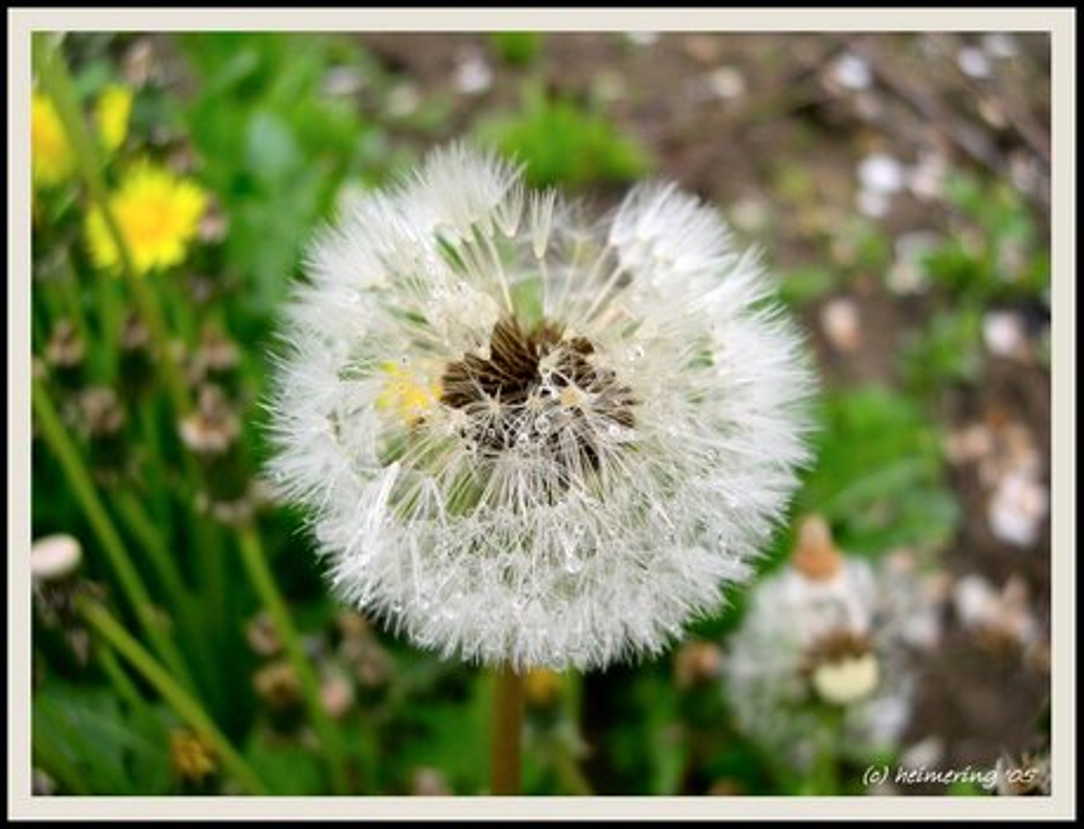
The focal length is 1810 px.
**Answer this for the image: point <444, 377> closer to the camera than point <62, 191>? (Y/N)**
Y

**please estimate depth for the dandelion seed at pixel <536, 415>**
6 inches

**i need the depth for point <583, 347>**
6 inches

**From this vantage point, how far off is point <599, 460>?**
6 inches

